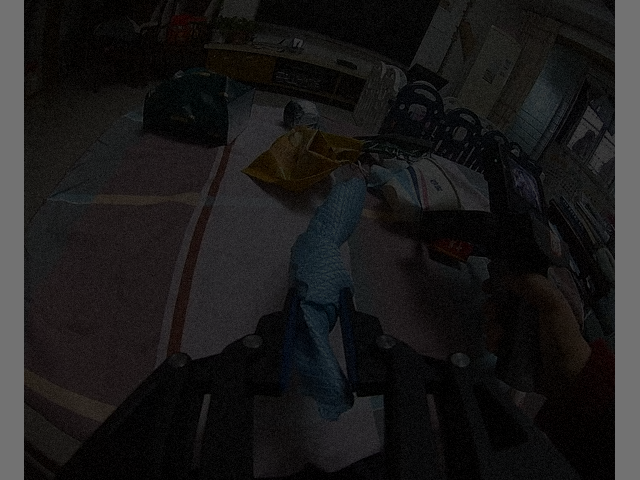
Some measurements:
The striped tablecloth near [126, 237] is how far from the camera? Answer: approximately 173 millimeters
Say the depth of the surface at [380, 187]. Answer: approximately 328 millimeters
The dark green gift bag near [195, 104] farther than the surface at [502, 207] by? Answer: approximately 106 millimeters
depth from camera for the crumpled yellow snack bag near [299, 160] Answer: approximately 247 millimeters
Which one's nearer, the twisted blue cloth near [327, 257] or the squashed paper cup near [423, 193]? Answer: the twisted blue cloth
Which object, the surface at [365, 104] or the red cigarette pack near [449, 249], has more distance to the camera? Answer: the surface at [365, 104]
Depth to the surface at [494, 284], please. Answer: approximately 184 millimeters
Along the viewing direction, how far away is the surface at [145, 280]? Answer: approximately 158 millimeters
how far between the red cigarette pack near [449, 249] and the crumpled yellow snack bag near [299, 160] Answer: approximately 208 millimeters
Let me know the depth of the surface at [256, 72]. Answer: approximately 1720 millimeters
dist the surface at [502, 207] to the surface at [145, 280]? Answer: approximately 296 millimeters
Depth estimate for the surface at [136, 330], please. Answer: approximately 132 millimeters
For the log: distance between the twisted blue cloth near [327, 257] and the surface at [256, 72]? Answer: approximately 2223 millimeters
